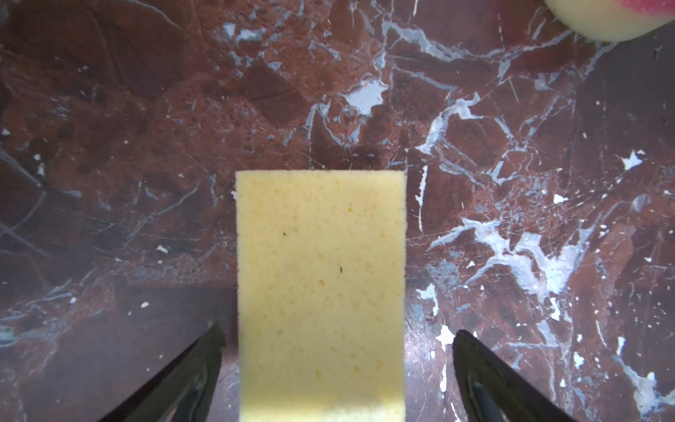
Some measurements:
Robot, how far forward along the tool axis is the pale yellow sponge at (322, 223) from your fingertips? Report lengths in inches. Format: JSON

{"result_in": 0.9}

